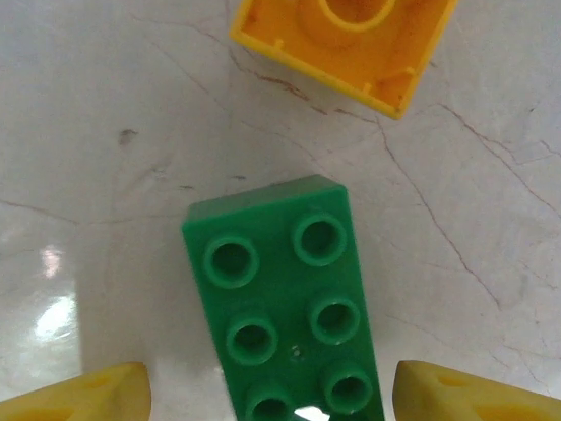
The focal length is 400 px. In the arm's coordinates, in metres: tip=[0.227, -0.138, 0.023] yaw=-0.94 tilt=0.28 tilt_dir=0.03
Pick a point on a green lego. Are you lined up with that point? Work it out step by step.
Green lego: at (284, 322)
Spot straight below the gripper: (271, 383)
Offset right in the image ≈ 0.000 m
Offset up in the image ≈ 0.021 m
Image right, in the arm's axes = (cos(yaw), sin(yaw)) = (cos(-0.94), sin(-0.94)) = (0.590, -0.808)
Image up, in the arm's axes = (-sin(yaw), cos(yaw)) = (0.808, 0.590)
Move = offset right * image right + offset up * image up = 0.000 * (0.590, -0.808) + 0.021 * (0.808, 0.590) = (0.017, 0.012) m
Goal = tip + move = (0.227, -0.138) + (0.017, 0.012) = (0.244, -0.126) m
Distance to move = sqrt(0.017^2 + 0.012^2) = 0.021 m
Lined up (within 0.02 m)? 0.021 >= 0.02, so no
